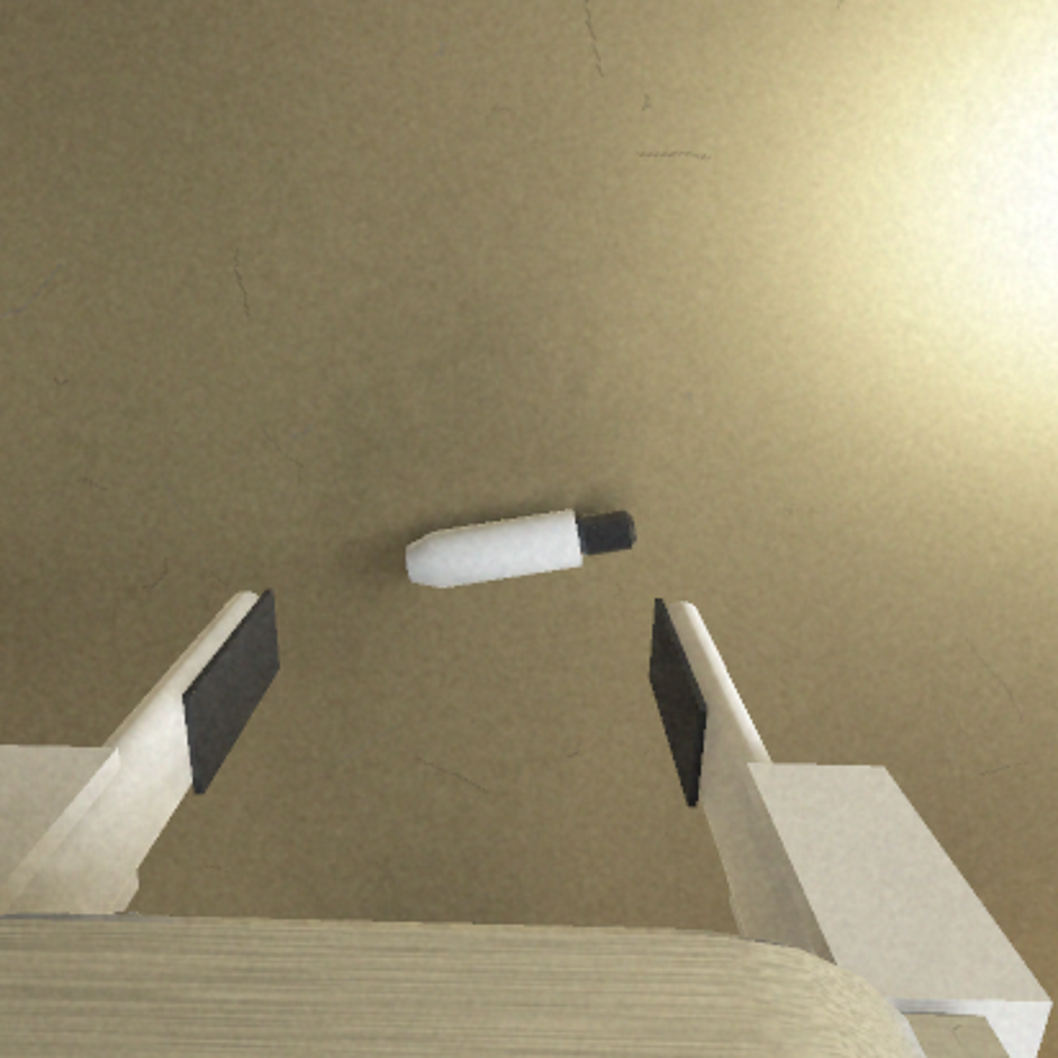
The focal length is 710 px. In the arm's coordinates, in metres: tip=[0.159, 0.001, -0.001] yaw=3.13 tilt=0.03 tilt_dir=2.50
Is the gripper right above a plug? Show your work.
Plug: pixel (517, 548)
Spot straight below the gripper: (472, 558)
Offset right in the image ≈ 0.011 m
Offset up in the image ≈ 0.003 m
Image right, in the arm's axes = (cos(yaw), sin(yaw)) = (cos(3.13), sin(3.13)) = (-1.000, 0.012)
Image up, in the arm's axes = (-sin(yaw), cos(yaw)) = (-0.012, -1.000)
Move = offset right · image right + offset up · image up = 0.011 · (-1.000, 0.012) + 0.003 · (-0.012, -1.000) = (-0.011, -0.003) m
Goal = tip + move = (0.159, 0.001) + (-0.011, -0.003) = (0.148, -0.002) m
Length of the move = √((-0.011)² + (-0.003)²) = 0.011 m
Lined up (within 0.02 m)? 0.011 < 0.02, so yes
